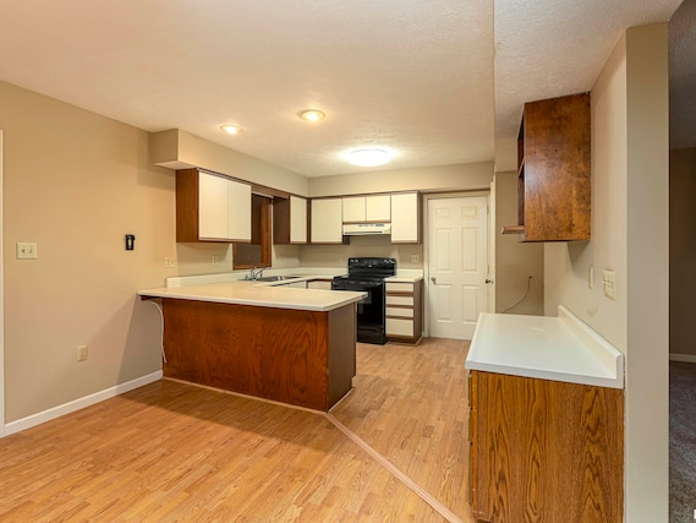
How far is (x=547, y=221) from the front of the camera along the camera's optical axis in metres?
1.82

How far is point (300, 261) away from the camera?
5.80 meters

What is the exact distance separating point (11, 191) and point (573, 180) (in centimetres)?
341

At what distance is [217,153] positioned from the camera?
3632 millimetres

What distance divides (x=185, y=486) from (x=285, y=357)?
1121 millimetres

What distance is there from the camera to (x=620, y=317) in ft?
4.56

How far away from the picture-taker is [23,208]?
2.42 meters

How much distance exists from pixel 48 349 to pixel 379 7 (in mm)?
3083

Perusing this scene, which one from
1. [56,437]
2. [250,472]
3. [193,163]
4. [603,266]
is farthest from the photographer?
[193,163]

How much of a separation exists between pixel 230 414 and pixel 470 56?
286 cm

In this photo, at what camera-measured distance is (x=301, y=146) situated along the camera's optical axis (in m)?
3.75

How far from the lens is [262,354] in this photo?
9.57 feet

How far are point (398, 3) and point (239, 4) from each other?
70cm

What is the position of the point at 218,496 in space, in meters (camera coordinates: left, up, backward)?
(0.65, -1.17, -1.77)

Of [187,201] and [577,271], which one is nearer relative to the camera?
[577,271]

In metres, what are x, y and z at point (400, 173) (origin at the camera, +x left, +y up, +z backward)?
(-0.70, 1.17, -4.78)

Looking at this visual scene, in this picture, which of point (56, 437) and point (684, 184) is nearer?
point (56, 437)

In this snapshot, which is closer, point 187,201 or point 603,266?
point 603,266

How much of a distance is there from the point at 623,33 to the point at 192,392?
3567 mm

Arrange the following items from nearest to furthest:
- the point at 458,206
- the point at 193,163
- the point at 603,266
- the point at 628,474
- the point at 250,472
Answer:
the point at 628,474
the point at 603,266
the point at 250,472
the point at 193,163
the point at 458,206

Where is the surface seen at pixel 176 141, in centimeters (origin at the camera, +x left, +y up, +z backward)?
(153, 107, -317)

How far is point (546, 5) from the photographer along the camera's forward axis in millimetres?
1244

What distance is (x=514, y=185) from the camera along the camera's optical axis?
3573 mm
